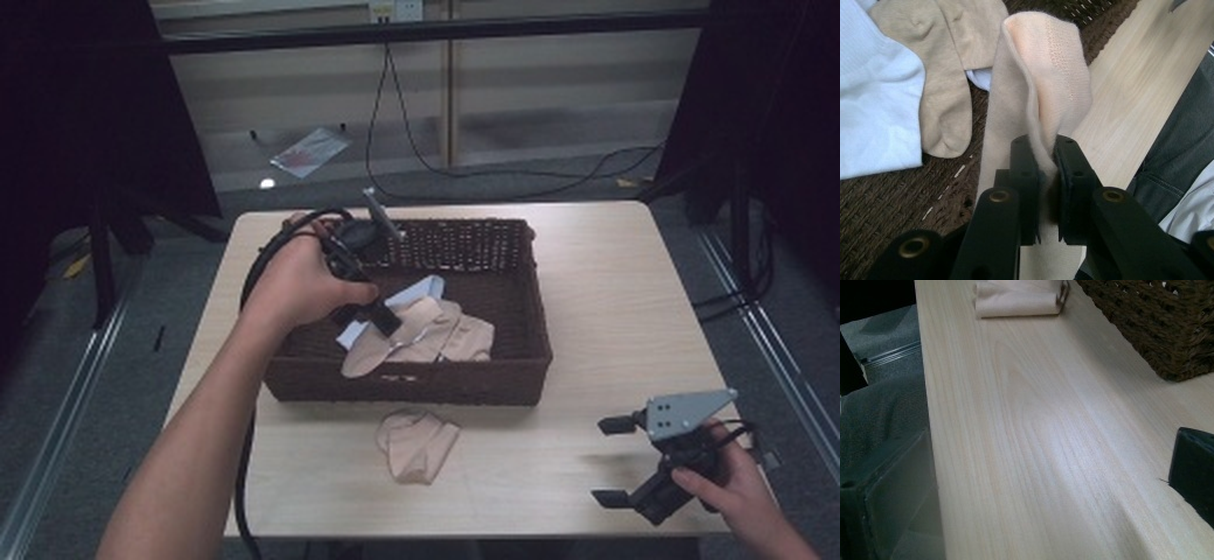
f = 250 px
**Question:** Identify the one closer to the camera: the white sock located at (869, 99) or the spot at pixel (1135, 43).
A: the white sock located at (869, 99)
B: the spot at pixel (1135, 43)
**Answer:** A: the white sock located at (869, 99)

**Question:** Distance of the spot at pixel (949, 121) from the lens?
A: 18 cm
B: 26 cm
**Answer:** B: 26 cm

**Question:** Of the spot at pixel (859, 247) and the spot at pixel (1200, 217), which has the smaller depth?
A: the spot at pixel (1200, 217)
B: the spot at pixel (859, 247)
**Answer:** B: the spot at pixel (859, 247)

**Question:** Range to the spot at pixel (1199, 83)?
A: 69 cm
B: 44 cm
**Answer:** B: 44 cm

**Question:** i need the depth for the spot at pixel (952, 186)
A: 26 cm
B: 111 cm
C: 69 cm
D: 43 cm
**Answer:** A: 26 cm

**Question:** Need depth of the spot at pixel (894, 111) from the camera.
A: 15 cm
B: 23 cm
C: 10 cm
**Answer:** B: 23 cm

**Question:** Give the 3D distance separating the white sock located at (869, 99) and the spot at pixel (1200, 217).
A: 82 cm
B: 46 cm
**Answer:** B: 46 cm

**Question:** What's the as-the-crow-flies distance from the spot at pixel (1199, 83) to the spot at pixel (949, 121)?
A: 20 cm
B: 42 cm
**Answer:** B: 42 cm

